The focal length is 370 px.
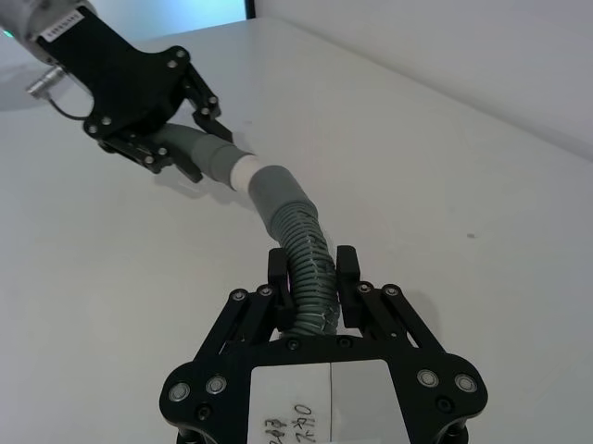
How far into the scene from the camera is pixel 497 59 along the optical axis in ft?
1.169

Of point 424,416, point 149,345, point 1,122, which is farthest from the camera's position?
point 1,122

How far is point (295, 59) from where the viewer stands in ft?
1.598

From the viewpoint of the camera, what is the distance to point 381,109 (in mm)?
382

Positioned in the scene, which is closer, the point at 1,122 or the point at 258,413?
the point at 258,413

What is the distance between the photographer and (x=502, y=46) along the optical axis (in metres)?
0.345

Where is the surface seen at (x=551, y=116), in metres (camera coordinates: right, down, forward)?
(0.239, -0.100, 0.340)

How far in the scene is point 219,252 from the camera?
0.904 ft

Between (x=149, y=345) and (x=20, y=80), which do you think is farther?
(x=20, y=80)

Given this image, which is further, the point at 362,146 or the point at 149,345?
the point at 362,146

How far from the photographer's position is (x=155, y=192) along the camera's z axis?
0.334 metres

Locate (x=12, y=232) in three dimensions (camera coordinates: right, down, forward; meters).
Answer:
(-0.254, 0.010, 0.320)

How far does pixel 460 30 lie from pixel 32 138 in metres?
0.498

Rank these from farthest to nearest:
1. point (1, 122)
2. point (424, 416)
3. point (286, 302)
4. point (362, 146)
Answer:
point (1, 122) > point (362, 146) > point (286, 302) > point (424, 416)

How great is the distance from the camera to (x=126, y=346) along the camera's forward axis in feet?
0.765

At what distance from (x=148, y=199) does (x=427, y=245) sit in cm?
24.1

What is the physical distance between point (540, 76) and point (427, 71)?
131 millimetres

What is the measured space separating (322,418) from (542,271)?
20.4 cm

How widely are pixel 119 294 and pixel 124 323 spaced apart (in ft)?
0.085

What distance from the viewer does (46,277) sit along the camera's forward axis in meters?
0.280

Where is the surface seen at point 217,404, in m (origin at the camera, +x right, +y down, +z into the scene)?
(-0.023, 0.052, 0.103)

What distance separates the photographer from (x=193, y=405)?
0.102 metres

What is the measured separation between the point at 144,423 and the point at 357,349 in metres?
0.152
